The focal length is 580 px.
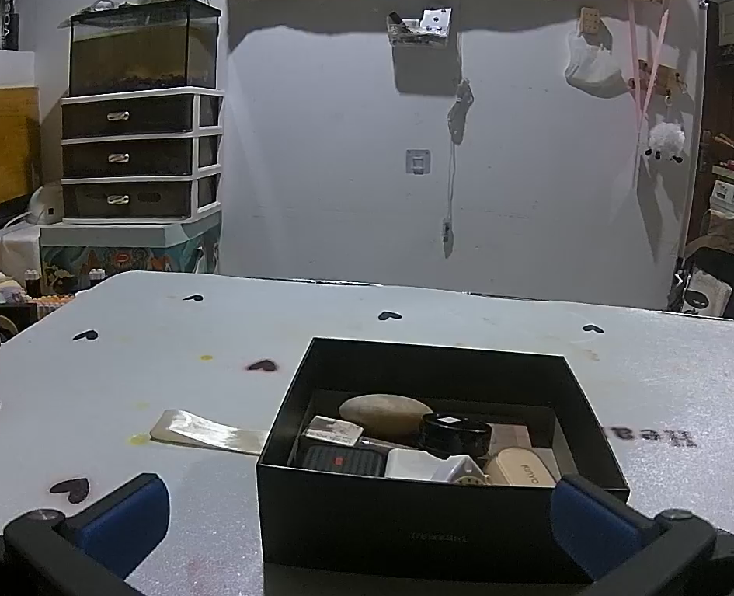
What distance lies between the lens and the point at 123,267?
111.3 centimetres

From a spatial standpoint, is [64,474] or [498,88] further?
[498,88]

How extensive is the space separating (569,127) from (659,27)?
33.5cm

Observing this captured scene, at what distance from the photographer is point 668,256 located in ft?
4.197

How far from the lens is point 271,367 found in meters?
0.543

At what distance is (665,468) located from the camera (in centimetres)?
39.9

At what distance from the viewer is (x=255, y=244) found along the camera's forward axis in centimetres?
139.5

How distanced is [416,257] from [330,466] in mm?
1037

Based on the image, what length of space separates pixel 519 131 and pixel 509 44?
202 millimetres

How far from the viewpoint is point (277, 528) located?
28.9 centimetres

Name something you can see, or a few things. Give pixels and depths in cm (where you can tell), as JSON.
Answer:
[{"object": "flat shiny strip", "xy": [209, 437], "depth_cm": 41.6}, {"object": "black open box", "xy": [443, 541], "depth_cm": 27.8}, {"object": "black case", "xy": [341, 461]}, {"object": "tan stone", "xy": [388, 412], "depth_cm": 40.1}, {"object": "round black jar", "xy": [455, 431], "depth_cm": 36.2}, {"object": "white table", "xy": [206, 367], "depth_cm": 53.5}]

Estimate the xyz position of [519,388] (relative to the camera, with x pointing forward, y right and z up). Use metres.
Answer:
(0.435, 0.118, -0.069)

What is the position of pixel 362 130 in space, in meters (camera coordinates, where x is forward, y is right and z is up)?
(1.292, -0.010, 0.383)

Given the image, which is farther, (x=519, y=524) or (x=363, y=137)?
(x=363, y=137)

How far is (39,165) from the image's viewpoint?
1.364 metres

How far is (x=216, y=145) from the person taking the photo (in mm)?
1282

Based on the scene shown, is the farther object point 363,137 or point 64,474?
point 363,137

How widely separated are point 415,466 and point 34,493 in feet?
0.842
